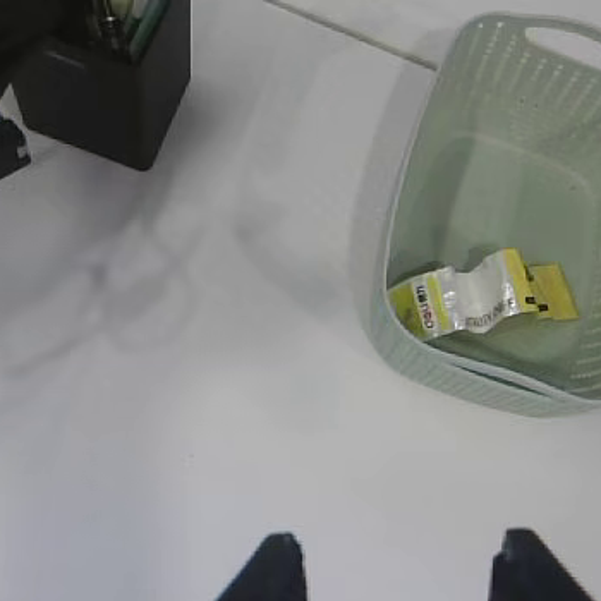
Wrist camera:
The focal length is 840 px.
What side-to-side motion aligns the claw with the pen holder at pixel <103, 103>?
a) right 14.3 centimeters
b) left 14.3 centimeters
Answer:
b
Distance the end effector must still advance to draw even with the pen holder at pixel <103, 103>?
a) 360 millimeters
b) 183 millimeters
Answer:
a
